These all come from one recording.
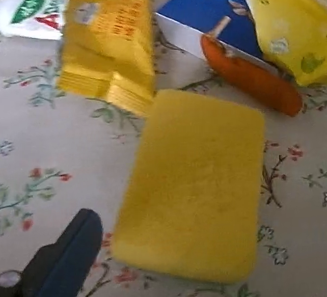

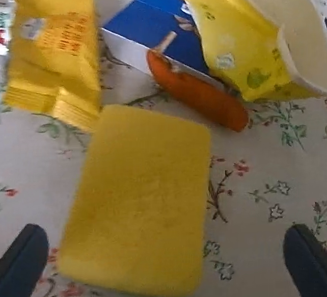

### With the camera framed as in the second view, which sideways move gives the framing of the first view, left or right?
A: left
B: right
A: left

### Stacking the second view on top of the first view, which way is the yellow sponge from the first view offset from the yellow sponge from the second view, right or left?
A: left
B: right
B: right

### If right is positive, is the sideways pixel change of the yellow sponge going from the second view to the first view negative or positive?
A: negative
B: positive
B: positive

